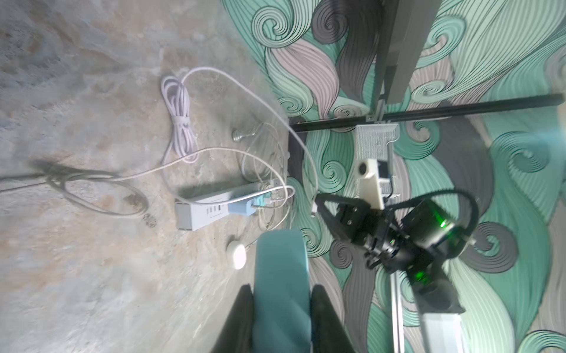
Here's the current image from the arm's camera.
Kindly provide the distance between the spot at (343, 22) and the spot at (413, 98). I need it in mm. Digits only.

435

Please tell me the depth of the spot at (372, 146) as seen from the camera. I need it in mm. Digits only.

787

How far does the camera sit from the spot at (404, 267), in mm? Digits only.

319

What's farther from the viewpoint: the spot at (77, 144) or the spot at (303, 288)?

spot at (77, 144)

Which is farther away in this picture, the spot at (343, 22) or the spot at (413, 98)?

spot at (413, 98)

